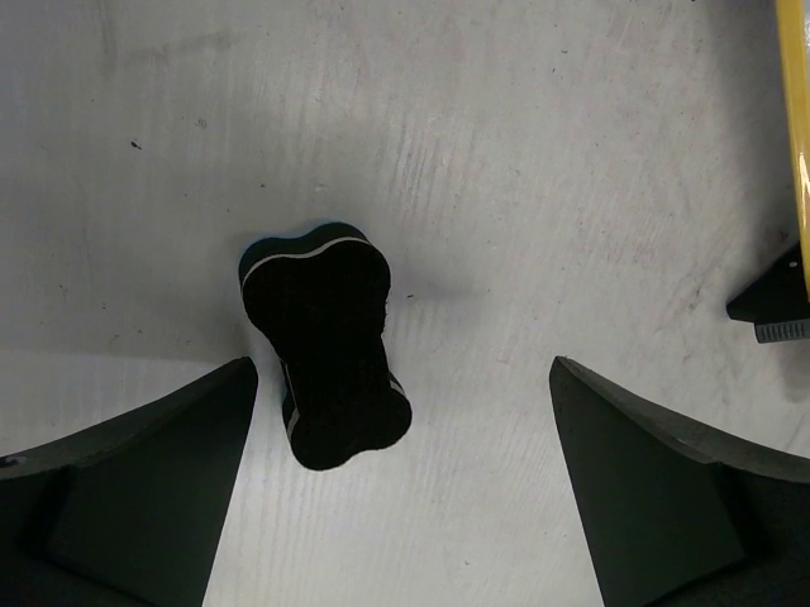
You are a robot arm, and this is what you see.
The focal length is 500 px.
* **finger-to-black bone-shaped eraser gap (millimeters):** 25
